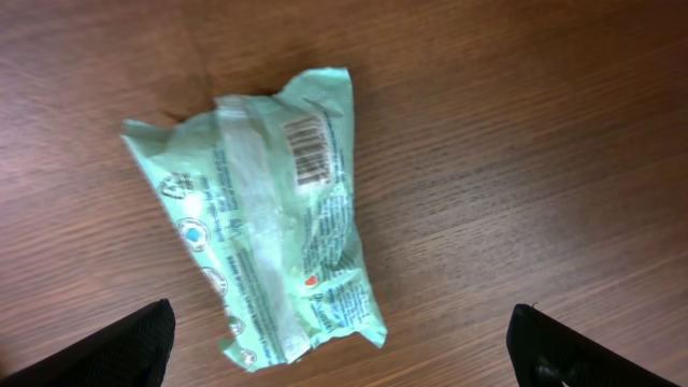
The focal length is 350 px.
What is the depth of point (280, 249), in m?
0.132
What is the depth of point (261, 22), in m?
0.136
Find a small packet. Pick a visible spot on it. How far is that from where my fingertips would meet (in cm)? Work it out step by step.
Where the fingertips would meet: pixel (339, 320), depth ≈ 9.5 cm
Small packet: pixel (247, 170), depth ≈ 12.1 cm
Forward = object depth − fingertip depth = 12.1 − 9.5 = 2.6 cm
Right of the fingertips ≈ -3.2 cm
Down from the fingertips ≈ -4.2 cm
Total distance = √(forward² + right² + down²) = √(2.6² + (-3.2)² + (-4.2)²) = 5.9 cm
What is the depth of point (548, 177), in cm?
19.6
